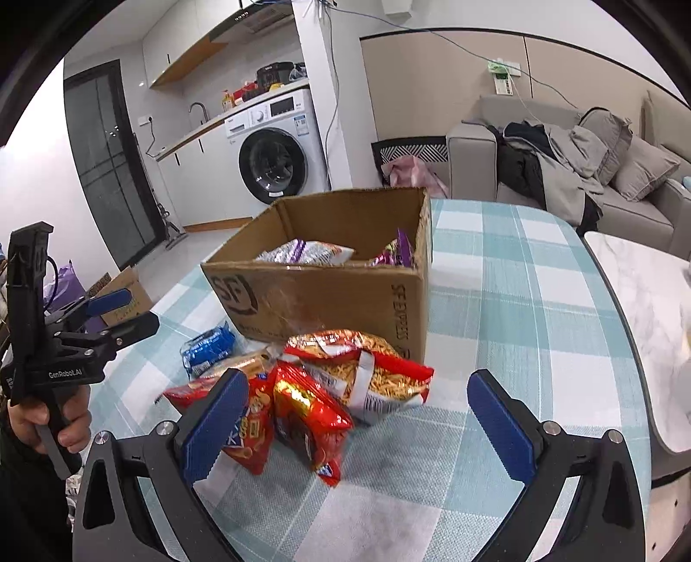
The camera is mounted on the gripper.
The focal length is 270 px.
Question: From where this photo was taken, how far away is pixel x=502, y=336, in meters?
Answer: Maybe 0.275 m.

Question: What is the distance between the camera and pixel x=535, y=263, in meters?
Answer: I'd say 0.362 m.

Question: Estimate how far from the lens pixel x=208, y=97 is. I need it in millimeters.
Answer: 1970 mm.

